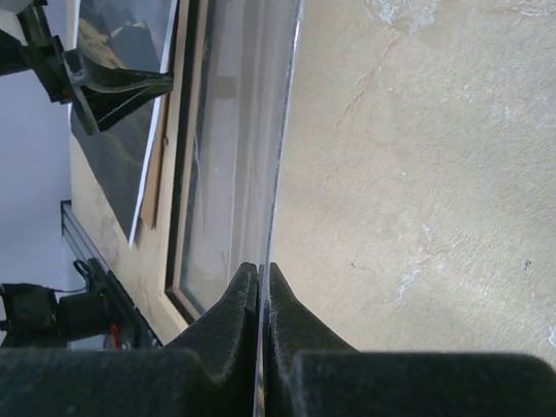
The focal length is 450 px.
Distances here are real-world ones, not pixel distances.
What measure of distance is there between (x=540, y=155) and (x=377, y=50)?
0.093m

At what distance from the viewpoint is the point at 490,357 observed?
0.034 meters

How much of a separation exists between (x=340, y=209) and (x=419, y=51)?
0.091 metres

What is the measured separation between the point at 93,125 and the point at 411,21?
9.40 inches

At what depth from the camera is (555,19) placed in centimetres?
16.1

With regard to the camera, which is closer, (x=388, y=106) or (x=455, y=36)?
(x=455, y=36)

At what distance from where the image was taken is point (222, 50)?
33.2 centimetres

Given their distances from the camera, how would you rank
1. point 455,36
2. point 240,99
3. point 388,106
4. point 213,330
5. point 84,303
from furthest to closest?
1. point 84,303
2. point 240,99
3. point 388,106
4. point 455,36
5. point 213,330

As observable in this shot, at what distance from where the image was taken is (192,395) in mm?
35

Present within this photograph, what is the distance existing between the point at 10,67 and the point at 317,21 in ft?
0.678

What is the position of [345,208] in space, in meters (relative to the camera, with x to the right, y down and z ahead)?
(0.037, 0.000, 0.250)

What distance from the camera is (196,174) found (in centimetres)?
38.3

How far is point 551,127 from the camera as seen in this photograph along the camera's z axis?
6.49 inches

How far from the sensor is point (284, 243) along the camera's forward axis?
29.7 centimetres

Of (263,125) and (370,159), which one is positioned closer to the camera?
(370,159)

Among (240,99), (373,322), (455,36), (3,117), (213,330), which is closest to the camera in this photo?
(213,330)

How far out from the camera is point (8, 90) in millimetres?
688

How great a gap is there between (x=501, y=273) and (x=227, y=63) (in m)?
0.232

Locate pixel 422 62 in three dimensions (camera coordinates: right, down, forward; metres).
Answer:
(0.064, -0.065, 0.204)

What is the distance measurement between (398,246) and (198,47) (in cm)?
23.3

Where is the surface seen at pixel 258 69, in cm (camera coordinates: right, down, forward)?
(-1.3, -9.1, 29.9)

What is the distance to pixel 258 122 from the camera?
1.004 ft

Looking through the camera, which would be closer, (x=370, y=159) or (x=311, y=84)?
(x=370, y=159)
